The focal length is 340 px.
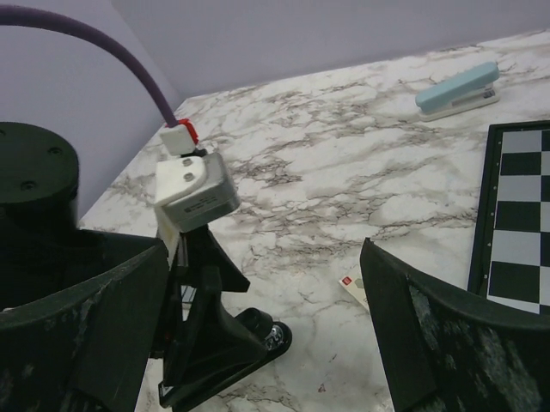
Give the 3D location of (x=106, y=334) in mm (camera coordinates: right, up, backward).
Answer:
(-48, -36, -95)

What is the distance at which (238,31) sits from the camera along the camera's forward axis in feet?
2.512

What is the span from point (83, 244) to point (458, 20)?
25.62 inches

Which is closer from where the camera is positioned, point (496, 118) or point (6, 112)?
point (496, 118)

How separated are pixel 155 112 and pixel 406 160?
76.2cm

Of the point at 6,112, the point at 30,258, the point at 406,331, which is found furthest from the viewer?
the point at 6,112

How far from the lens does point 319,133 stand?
1.950ft

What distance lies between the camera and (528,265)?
0.951 feet

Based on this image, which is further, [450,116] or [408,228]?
[450,116]

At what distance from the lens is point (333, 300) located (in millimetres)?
373

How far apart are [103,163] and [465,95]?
80.4cm

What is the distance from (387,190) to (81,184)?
724 millimetres

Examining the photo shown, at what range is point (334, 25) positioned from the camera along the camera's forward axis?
66.2 cm

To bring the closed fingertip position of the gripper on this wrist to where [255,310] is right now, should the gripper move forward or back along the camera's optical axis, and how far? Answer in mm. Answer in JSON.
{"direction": "forward", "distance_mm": 188}

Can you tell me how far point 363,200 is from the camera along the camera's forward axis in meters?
0.449

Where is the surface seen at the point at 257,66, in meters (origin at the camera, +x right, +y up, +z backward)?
(-0.049, 0.345, -0.821)

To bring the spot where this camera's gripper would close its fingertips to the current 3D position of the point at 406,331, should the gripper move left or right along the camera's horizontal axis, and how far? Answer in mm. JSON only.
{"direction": "right", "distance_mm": 43}

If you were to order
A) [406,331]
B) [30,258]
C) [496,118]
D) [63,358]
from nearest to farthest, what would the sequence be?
[63,358], [406,331], [30,258], [496,118]

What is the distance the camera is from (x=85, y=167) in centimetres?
81.9

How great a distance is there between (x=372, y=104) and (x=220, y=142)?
325 mm

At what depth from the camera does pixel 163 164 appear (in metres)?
0.218

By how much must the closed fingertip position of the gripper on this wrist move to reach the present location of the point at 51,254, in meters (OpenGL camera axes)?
(-0.120, -0.006, -0.036)

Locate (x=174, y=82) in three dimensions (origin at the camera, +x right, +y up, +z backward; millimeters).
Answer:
(-303, 370, -993)

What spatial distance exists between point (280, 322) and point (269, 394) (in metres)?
0.072

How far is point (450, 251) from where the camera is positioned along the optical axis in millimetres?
350

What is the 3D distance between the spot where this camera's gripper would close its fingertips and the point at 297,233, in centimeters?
31.4

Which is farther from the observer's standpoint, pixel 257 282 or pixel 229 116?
pixel 229 116
